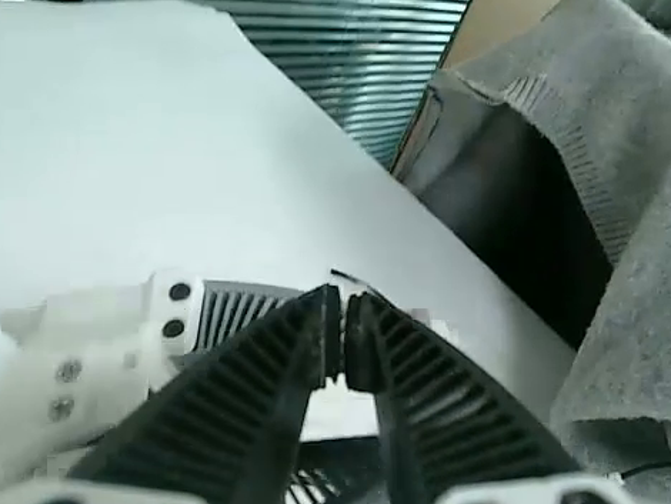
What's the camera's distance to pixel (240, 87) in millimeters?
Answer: 715
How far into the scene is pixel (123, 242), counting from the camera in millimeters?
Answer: 489
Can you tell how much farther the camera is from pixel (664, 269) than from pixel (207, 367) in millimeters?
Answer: 295
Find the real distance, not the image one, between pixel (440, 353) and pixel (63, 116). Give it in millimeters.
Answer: 548
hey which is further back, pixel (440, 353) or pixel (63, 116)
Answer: pixel (63, 116)
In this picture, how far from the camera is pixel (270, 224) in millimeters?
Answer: 557
